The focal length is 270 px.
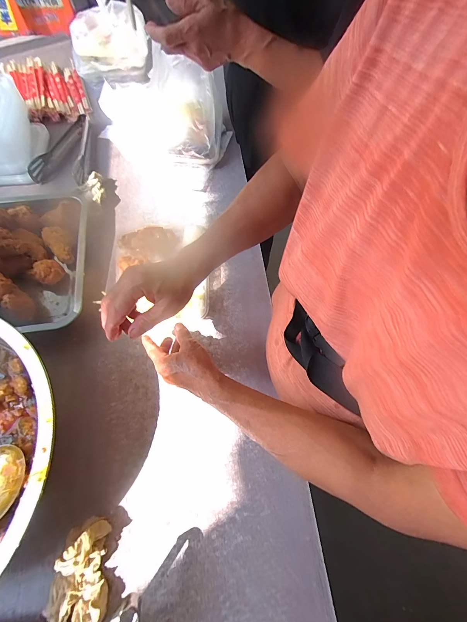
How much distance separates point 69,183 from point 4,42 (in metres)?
0.621

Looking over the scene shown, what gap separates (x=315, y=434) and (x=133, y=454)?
290mm

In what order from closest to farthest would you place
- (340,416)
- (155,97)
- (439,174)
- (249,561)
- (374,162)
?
(439,174), (374,162), (340,416), (249,561), (155,97)

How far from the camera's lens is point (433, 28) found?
0.500 ft

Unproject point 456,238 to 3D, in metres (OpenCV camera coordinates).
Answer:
(0.113, -0.037, 0.138)

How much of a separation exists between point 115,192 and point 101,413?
48.1 cm

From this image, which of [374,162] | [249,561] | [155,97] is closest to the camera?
[374,162]

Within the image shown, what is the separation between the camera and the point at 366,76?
195 mm

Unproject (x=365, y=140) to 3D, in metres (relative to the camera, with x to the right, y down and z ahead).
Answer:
(0.096, -0.123, 0.197)

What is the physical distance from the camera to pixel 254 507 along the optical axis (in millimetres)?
390

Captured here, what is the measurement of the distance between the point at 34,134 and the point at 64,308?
1.616ft

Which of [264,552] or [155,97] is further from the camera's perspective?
[155,97]

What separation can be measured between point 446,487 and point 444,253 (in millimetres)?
148

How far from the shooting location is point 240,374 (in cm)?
46.7

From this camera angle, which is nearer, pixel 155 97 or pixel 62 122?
pixel 62 122

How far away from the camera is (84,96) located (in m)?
0.749

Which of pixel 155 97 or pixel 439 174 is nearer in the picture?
pixel 439 174

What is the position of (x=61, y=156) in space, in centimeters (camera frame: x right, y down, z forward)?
(-41.3, -37.2, 65.3)

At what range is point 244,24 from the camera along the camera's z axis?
0.401m

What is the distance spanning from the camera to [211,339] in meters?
0.492

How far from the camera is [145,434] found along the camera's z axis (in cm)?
42.3

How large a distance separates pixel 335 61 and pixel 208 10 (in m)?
0.292

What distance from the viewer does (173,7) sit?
1.313ft
